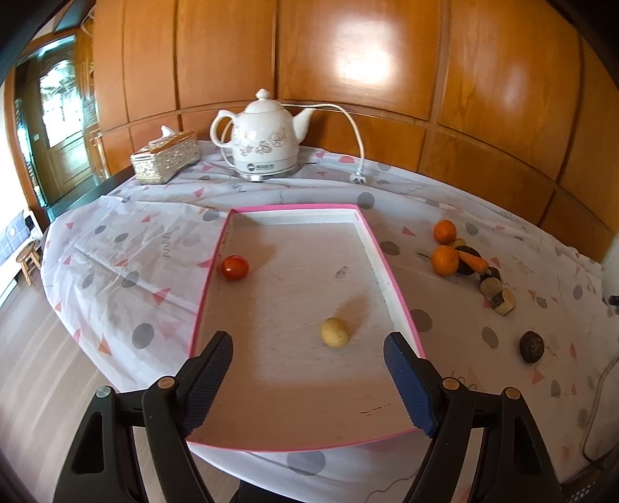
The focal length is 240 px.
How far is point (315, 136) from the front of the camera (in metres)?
0.528

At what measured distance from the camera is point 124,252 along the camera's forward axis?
0.303 m

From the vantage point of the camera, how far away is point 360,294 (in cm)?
25.5

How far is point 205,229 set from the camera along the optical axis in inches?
13.53

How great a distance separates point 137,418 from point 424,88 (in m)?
0.620

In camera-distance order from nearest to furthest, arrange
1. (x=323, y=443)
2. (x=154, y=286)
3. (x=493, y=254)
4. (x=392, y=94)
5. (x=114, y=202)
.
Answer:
(x=323, y=443)
(x=154, y=286)
(x=493, y=254)
(x=392, y=94)
(x=114, y=202)

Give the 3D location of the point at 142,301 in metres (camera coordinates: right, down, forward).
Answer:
(-0.200, 0.038, 0.234)

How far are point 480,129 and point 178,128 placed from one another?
90.1 centimetres

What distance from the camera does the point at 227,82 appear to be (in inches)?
19.22

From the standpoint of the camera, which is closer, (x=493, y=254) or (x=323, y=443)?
(x=323, y=443)

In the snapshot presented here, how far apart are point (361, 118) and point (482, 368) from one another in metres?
0.536

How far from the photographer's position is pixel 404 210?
1.276 feet

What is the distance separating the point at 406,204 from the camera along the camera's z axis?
1.276ft

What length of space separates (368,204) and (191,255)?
295mm

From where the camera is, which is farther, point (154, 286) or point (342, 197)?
point (342, 197)

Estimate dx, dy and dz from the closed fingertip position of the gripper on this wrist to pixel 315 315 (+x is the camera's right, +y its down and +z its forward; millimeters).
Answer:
(7, 11, 103)

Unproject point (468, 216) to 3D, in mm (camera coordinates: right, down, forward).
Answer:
(311, -103, 377)

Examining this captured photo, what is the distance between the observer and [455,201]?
0.442 m

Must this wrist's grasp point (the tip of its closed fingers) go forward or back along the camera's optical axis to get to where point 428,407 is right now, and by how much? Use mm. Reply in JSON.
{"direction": "back", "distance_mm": 68}

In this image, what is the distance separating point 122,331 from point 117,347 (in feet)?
0.071

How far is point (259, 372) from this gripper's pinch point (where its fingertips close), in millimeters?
89

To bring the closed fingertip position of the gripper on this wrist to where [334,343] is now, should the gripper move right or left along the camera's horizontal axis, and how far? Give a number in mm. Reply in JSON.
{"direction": "right", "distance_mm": 22}

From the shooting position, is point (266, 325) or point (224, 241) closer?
point (266, 325)

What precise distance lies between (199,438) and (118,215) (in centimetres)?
49.2

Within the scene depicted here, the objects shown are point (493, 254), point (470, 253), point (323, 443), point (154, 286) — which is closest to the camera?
point (323, 443)

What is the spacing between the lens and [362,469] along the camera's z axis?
134 mm

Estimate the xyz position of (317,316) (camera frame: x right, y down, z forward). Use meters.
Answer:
(0.009, 0.046, 0.233)
